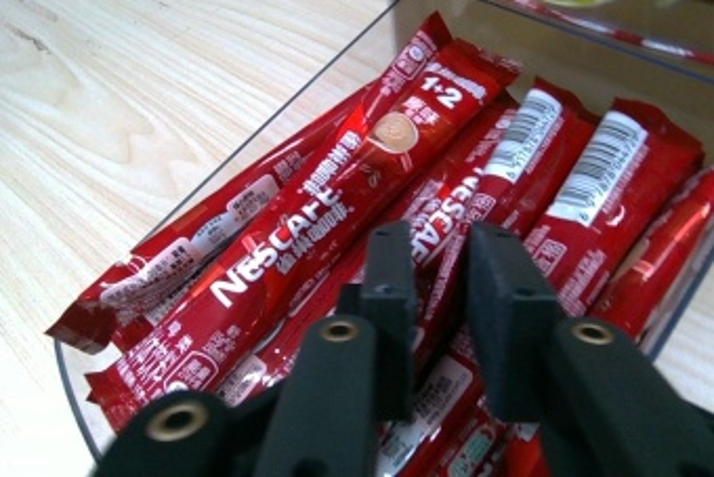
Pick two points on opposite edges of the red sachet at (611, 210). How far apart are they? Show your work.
Physical size ≈ 2.1 cm
Edges: (570, 177), (639, 232)
Apparent size = √((639 − 570)² + (232 − 177)²) = 88 px
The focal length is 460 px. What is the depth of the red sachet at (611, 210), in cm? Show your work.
Depth = focal length × physical size / apparent size = 460 × 2.1 / 88 = 11.0 cm
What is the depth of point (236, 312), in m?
0.109
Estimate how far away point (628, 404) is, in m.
0.051
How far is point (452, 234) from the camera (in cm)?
12.1
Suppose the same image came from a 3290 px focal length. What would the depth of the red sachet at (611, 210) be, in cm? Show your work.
Depth = focal length × physical size / apparent size = 3290 × 2.1 / 88 = 78.5 cm
